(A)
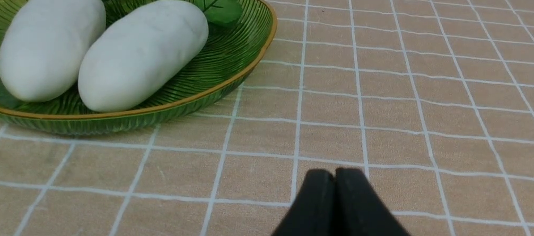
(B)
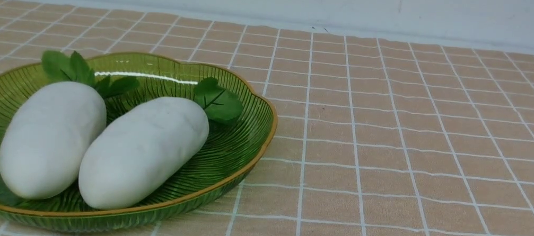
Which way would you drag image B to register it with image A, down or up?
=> up
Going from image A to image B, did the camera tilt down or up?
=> up
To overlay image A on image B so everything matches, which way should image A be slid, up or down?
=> down
